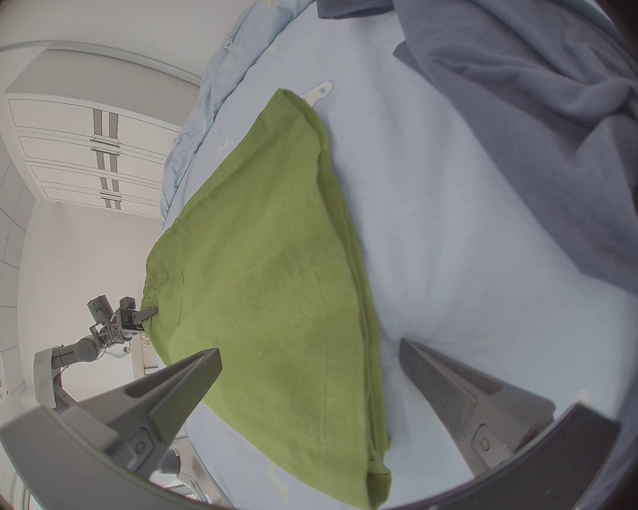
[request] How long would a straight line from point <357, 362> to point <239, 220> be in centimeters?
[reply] 14.3 cm
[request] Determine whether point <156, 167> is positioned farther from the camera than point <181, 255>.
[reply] yes
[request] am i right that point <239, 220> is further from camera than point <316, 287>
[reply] yes
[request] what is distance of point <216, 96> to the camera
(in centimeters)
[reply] 37.1 cm
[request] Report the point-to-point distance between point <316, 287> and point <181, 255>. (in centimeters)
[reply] 27.2 cm
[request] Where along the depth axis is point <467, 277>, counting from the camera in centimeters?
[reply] 6.5 cm
